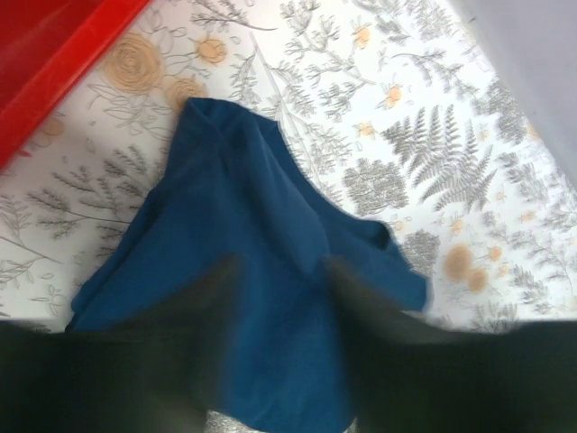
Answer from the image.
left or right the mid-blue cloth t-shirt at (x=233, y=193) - left
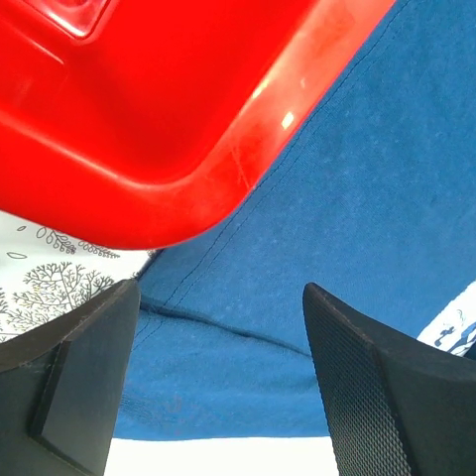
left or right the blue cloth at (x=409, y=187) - right
